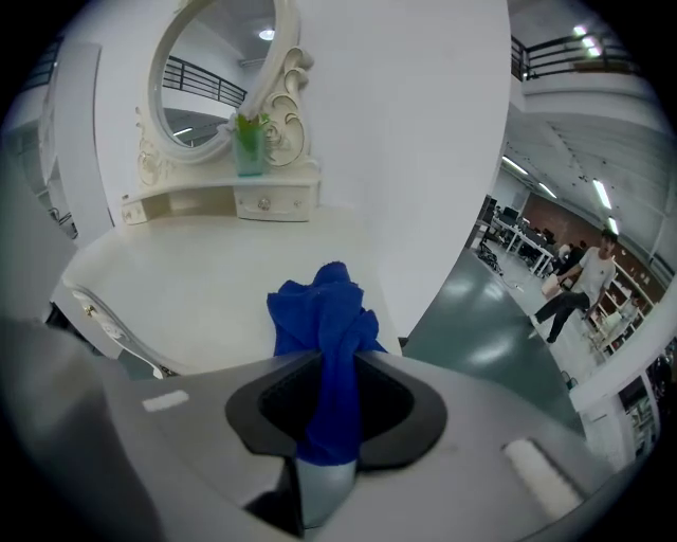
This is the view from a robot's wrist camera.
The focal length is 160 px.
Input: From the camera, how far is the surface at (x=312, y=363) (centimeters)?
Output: 8.7
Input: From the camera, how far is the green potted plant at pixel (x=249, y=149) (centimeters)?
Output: 26.8
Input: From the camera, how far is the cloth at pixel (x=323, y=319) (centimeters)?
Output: 11.1
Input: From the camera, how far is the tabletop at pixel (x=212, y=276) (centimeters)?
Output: 18.7
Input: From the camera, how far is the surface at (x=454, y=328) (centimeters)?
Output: 112.4
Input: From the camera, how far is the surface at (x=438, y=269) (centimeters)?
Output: 55.3
